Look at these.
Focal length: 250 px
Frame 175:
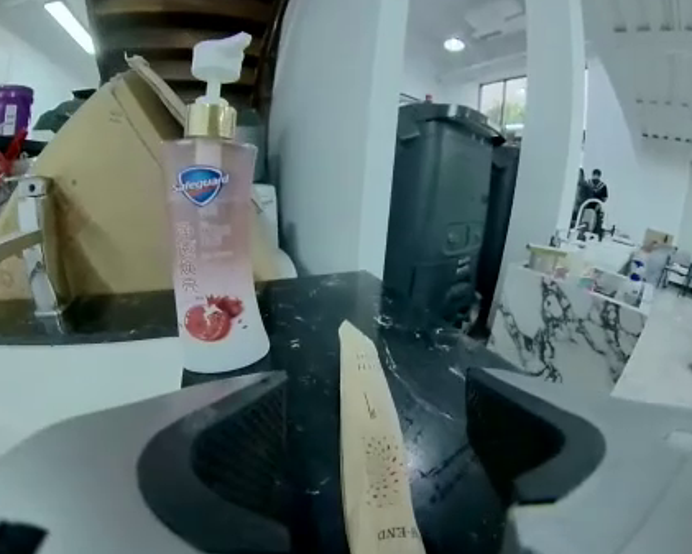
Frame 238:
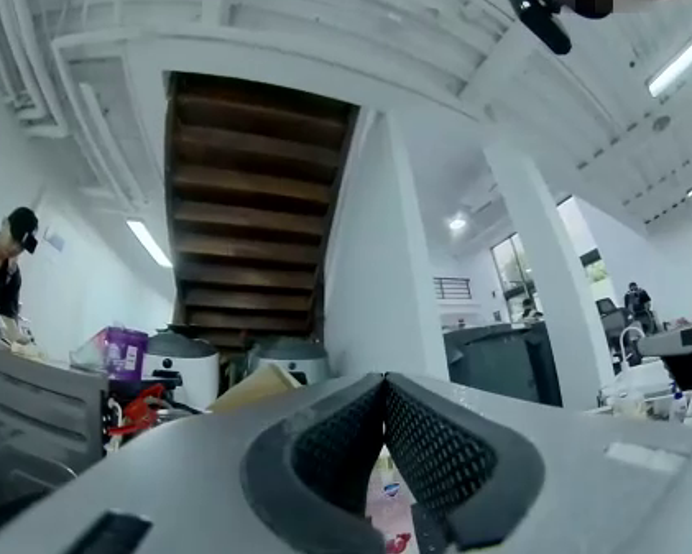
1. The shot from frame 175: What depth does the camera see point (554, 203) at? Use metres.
0.852 meters
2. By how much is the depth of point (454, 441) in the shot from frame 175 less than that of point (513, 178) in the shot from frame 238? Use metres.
1.246 meters
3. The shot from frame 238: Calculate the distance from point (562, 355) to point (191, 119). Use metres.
2.800 meters
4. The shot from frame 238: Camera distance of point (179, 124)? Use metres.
1.447 meters
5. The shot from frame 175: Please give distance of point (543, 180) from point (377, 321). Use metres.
1.154 meters
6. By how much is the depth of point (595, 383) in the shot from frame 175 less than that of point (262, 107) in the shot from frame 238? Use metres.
0.927 meters
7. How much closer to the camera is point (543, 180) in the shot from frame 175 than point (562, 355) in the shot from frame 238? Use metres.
0.171 meters
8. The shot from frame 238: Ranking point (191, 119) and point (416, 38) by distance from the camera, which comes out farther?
point (191, 119)
